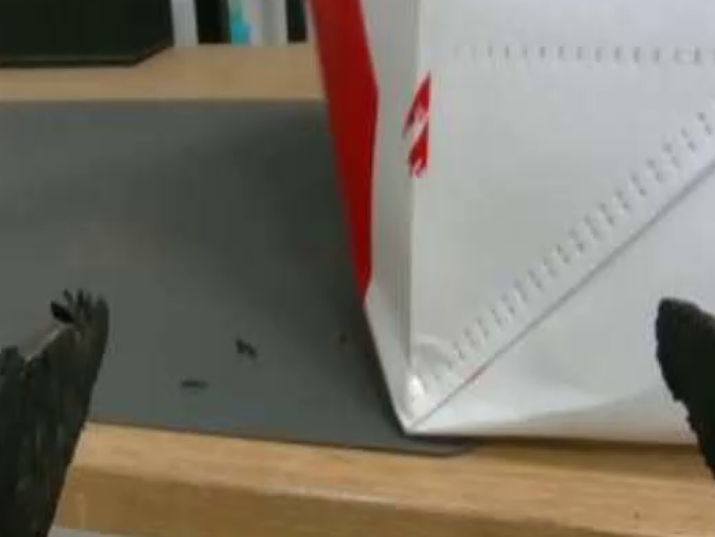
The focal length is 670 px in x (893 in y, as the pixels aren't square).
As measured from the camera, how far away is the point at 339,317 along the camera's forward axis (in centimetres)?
32.1

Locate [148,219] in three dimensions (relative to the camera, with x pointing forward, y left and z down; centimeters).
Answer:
(40.9, 12.9, -2.2)

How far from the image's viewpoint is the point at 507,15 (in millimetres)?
210

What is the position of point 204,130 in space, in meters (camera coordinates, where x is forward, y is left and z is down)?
(0.549, 0.126, -0.084)

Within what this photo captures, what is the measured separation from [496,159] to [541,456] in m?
0.09

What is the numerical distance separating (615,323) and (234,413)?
0.14 meters

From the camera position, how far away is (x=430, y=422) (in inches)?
10.01

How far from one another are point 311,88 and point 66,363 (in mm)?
550

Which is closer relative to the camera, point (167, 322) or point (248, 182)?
point (167, 322)

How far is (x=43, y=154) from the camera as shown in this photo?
1.698 feet

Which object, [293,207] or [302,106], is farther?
[302,106]

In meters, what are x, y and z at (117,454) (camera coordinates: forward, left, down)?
(0.258, 0.096, 0.055)

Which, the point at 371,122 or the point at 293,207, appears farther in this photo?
the point at 293,207

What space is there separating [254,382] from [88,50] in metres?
0.60

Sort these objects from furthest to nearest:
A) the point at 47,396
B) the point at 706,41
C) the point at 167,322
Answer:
1. the point at 167,322
2. the point at 706,41
3. the point at 47,396

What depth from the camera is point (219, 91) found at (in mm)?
662

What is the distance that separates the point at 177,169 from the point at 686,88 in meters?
0.35

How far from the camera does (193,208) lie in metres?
0.42

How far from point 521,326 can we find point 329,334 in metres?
0.10

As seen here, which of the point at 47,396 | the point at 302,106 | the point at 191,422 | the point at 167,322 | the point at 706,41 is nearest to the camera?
the point at 47,396

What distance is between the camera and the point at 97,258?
0.37 meters

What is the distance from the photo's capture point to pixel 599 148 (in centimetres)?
21.8

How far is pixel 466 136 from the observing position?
0.22 meters
